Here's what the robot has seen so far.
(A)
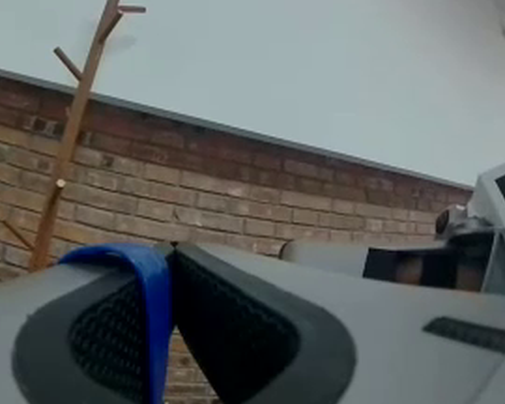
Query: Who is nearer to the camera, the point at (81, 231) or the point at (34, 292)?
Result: point at (34, 292)
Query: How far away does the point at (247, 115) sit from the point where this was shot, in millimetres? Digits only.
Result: 816
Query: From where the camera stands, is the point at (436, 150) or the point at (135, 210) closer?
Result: point at (135, 210)
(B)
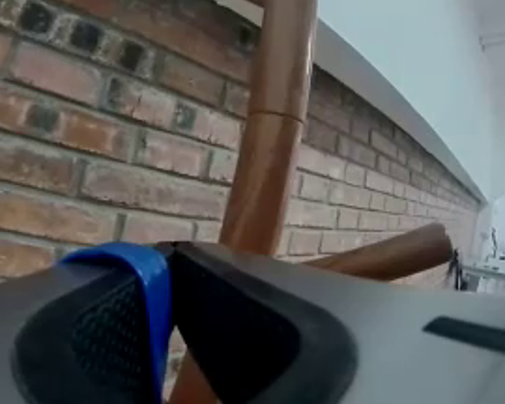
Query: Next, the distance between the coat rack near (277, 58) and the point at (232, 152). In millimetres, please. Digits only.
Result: 329
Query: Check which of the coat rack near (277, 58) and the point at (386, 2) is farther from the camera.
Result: point at (386, 2)
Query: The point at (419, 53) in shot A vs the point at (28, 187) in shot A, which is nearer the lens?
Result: point at (28, 187) in shot A
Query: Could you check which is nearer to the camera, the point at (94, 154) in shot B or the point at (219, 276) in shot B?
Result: point at (219, 276) in shot B
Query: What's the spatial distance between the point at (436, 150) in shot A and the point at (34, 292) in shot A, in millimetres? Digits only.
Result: 1527
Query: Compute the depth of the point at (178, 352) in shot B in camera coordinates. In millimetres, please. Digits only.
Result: 474
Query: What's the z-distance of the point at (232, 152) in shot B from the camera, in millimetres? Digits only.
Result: 465
